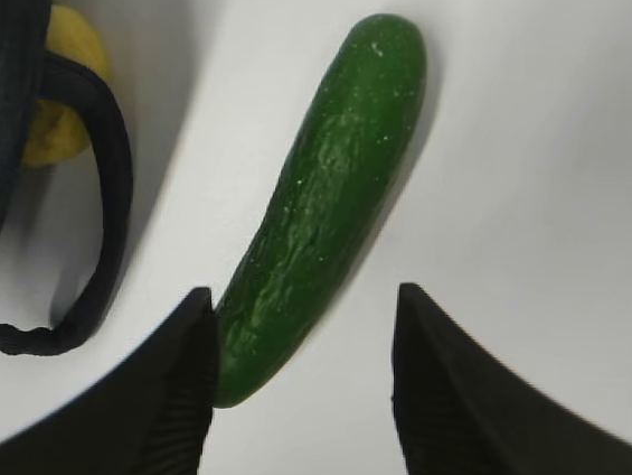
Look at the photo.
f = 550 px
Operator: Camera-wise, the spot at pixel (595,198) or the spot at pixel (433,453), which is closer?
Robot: the spot at pixel (433,453)
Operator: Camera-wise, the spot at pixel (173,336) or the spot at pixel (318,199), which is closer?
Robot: the spot at pixel (173,336)
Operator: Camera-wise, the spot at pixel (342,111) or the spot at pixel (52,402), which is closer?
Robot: the spot at pixel (342,111)
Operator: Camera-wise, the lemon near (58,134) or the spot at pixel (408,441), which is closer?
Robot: the spot at pixel (408,441)
